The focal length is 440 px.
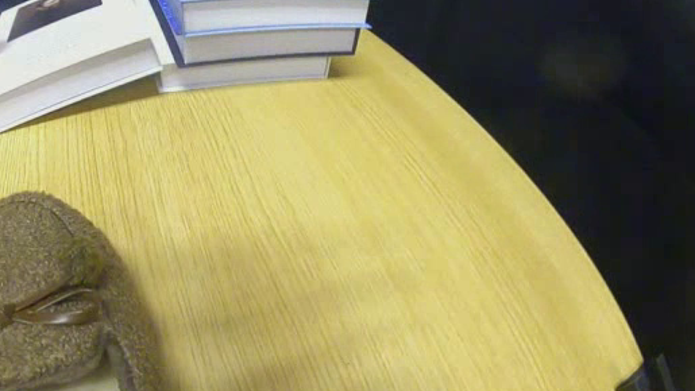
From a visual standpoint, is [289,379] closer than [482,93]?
Yes

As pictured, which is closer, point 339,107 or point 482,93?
point 339,107

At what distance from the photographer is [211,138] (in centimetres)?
32.0

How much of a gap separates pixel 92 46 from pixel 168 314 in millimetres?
253

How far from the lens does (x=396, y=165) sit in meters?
0.347

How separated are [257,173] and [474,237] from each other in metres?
0.162

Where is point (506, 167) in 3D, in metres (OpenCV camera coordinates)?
(0.150, -0.032, 0.393)

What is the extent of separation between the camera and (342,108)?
1.284 ft

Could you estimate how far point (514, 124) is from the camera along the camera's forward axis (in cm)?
85.2

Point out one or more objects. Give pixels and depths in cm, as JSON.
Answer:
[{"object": "wooden worktop", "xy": [382, 282], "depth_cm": 25.7}]

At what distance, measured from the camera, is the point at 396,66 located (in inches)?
19.53

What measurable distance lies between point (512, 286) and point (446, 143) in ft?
0.530

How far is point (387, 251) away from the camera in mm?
277

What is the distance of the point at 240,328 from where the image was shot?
21.2 cm

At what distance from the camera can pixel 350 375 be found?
0.207 metres

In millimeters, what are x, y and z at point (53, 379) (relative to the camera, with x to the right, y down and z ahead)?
(-99, 75, 117)

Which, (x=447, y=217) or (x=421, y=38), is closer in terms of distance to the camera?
(x=447, y=217)

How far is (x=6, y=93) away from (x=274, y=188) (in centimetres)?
22.6
